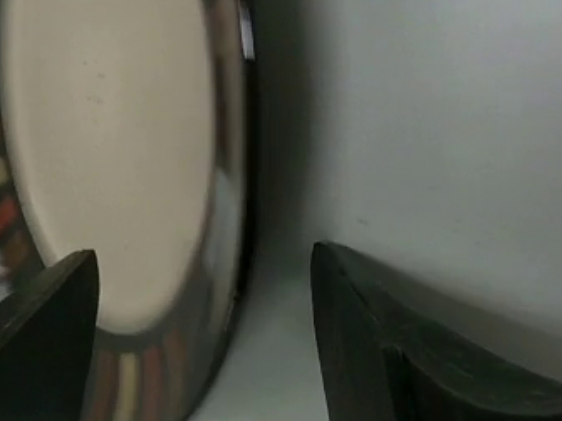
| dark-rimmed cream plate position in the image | (101, 89) |
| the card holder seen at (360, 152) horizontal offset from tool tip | no card holder in view |
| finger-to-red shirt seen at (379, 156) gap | red shirt not visible |
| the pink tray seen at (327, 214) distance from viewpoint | pink tray not found |
